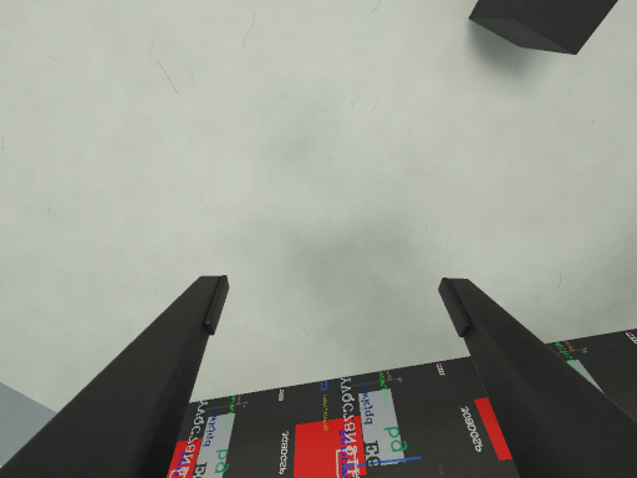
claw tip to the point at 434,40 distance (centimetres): 18
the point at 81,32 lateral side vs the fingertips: left
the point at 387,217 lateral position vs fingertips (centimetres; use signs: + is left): -6
